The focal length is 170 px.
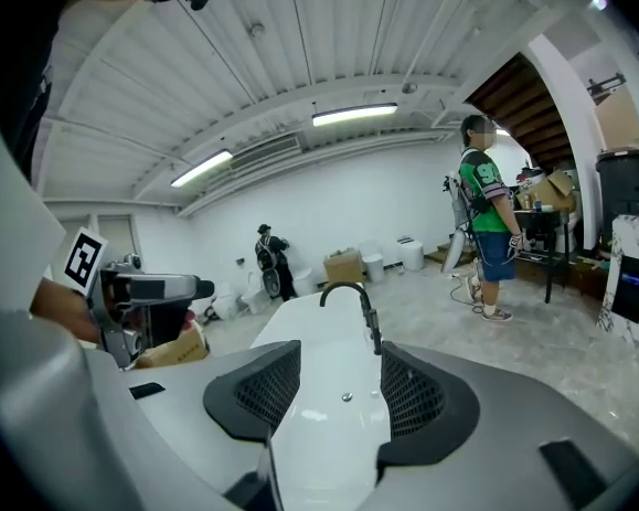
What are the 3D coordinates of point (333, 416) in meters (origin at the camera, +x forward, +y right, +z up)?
(0.703, 0.056, -0.906)

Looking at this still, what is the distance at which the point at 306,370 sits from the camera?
1132 millimetres

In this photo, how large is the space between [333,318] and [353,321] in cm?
17.5

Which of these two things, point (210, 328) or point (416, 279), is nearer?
point (416, 279)

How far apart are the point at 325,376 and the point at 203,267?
13.171ft

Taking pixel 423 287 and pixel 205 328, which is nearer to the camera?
pixel 423 287

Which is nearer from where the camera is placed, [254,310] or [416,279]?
[416,279]

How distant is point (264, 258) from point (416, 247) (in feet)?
8.655

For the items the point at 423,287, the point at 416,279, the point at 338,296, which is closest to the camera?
the point at 338,296

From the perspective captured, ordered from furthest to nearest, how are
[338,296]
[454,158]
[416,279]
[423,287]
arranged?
1. [454,158]
2. [416,279]
3. [423,287]
4. [338,296]

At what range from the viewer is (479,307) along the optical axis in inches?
46.42

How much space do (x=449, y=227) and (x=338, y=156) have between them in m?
2.887

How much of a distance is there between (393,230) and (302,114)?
2.662m

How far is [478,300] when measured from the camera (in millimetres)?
1274

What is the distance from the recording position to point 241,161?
2.593m

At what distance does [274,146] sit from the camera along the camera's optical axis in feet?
8.124

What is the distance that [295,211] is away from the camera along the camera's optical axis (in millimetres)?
3404

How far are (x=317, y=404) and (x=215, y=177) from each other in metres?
3.966

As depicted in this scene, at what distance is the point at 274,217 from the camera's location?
3469mm

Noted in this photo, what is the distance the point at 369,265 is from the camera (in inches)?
111.41

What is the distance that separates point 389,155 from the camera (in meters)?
3.049

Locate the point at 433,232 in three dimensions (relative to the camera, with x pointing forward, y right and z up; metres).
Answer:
(3.126, 2.461, 0.531)

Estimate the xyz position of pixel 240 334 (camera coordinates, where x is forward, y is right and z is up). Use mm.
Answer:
(2396, -1289, -1246)
